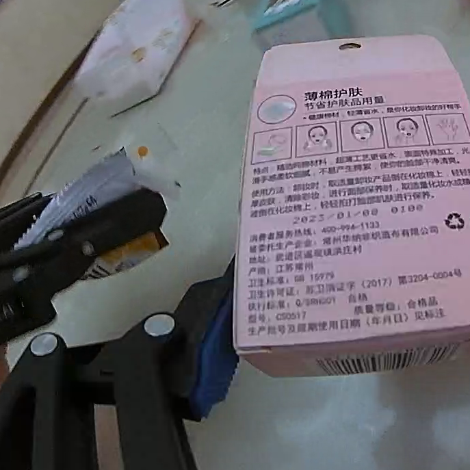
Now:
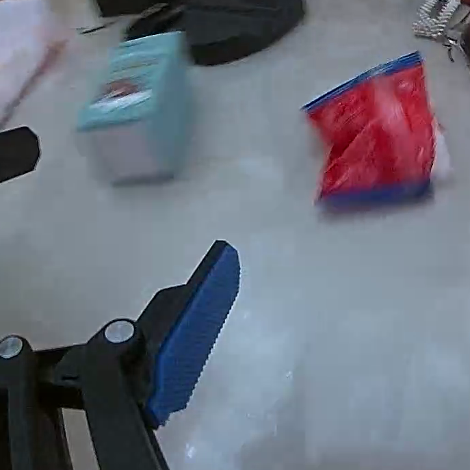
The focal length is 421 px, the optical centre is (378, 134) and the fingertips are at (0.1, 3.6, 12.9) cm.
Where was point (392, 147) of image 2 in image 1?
out of view
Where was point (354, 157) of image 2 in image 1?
out of view
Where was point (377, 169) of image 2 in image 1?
out of view
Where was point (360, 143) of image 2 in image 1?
out of view
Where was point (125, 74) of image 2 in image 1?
out of view
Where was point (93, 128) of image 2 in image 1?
[271, 25]
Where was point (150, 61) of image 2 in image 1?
out of view
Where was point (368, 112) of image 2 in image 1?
out of view
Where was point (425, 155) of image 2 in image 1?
out of view
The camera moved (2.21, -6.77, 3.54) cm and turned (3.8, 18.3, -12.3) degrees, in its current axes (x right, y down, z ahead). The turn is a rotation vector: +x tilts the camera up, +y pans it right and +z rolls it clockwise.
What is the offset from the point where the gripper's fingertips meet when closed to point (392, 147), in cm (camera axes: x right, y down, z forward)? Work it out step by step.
Same point in image 1: out of view, so can't triangulate
Estimated depth ≈ 20.5 cm
Right of the camera = (x − centre x) × depth ÷ focal length = (392 − 378) × 20.5 ÷ 421 = 0.7 cm
Down from the camera = (y − centre y) × depth ÷ focal length = (147 − 134) × 20.5 ÷ 421 = 0.6 cm
From the fingertips = (right, down, depth) − fingertips = (0.7, 0.6, 20.5) − (0.1, 3.6, 12.9) = (0.6, -3.0, 7.6) cm
Between the fingers? no
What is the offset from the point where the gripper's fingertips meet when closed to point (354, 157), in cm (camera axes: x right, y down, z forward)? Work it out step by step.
Same point in image 1: out of view, so can't triangulate
Estimated depth ≈ 20.1 cm
Right of the camera = (x − centre x) × depth ÷ focal length = (354 − 378) × 20.1 ÷ 421 = -1.1 cm
Down from the camera = (y − centre y) × depth ÷ focal length = (157 − 134) × 20.1 ÷ 421 = 1.1 cm
From the fingertips = (right, down, depth) − fingertips = (-1.1, 1.1, 20.1) − (0.1, 3.6, 12.9) = (-1.2, -2.5, 7.2) cm
Between the fingers? no
